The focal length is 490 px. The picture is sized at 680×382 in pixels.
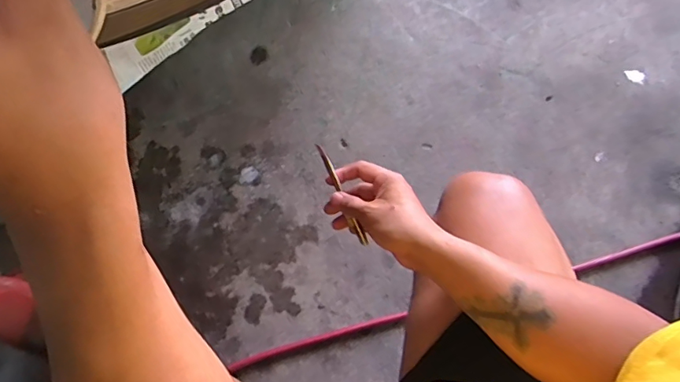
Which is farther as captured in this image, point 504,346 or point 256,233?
point 256,233

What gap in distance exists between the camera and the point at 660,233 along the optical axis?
93.1cm

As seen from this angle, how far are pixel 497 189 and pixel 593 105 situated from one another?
51.9 centimetres

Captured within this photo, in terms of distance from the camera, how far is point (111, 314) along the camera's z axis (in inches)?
8.30

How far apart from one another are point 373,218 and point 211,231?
454 millimetres

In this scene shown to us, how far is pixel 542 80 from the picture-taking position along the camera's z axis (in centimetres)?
99.5

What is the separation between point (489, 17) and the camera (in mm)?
1017

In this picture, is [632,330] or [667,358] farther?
[632,330]

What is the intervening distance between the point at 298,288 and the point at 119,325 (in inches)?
26.65

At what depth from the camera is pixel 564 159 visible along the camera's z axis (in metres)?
0.936

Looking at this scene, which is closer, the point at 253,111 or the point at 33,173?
the point at 33,173

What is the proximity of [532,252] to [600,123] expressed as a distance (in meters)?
0.548

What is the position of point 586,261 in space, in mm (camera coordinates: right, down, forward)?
(454, 130, 909)

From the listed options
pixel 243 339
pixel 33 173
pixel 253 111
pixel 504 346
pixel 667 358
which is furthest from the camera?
pixel 253 111

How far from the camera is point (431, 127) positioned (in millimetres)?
942

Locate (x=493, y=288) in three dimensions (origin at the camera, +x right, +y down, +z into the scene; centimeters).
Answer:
(15.3, 9.7, 48.9)

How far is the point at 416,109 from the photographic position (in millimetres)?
948

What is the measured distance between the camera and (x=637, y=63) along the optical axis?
1010 mm

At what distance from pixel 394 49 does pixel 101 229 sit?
866mm

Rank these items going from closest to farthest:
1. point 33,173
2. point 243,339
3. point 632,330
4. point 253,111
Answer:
point 33,173 → point 632,330 → point 243,339 → point 253,111

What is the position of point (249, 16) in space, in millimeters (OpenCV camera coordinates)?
(-181, -350, 990)

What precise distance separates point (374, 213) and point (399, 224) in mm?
30

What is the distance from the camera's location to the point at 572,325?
17.78 inches
